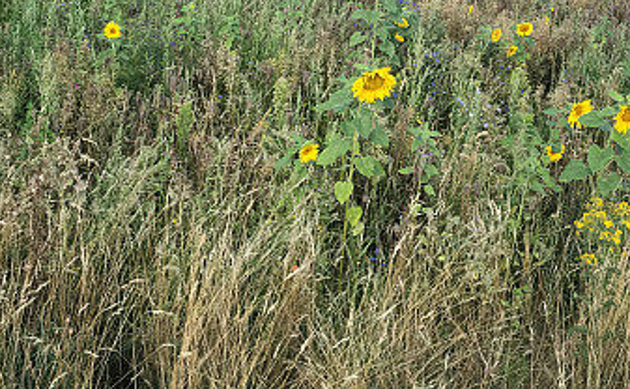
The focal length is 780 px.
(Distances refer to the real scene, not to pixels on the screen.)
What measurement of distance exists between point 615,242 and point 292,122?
147cm

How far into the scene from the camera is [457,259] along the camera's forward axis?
2.81 meters

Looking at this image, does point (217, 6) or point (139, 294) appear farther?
point (217, 6)

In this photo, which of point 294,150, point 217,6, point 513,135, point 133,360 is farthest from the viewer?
point 217,6

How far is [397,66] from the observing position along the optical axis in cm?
431

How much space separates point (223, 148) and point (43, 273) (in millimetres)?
787

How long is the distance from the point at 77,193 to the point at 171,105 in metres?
0.98

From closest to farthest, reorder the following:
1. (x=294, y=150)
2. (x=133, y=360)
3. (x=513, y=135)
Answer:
(x=133, y=360) → (x=294, y=150) → (x=513, y=135)

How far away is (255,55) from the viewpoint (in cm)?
436

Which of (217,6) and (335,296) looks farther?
(217,6)

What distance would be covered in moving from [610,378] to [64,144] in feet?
6.60

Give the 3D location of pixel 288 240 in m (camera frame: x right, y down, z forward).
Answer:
(-0.09, 0.15, 2.69)

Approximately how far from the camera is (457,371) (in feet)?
8.29

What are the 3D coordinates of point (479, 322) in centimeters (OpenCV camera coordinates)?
(55, 42, 266)

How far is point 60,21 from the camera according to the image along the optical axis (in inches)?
184

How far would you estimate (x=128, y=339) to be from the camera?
258cm

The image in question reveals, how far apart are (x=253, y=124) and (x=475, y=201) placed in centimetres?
107

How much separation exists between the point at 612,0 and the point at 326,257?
17.8 ft

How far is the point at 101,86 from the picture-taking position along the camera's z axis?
3411 millimetres

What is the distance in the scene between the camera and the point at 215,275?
2501 mm

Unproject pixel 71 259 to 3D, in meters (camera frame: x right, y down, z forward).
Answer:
(-0.76, 0.20, 2.49)

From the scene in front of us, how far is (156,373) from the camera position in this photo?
96.7 inches
